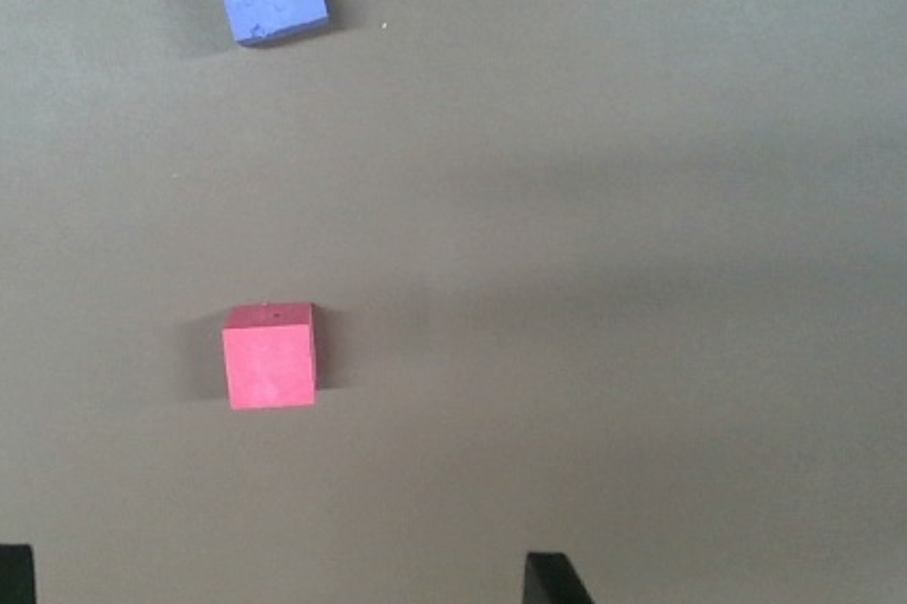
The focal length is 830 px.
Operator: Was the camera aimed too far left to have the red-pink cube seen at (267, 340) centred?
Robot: No
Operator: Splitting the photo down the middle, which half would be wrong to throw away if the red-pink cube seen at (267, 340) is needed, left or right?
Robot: Left
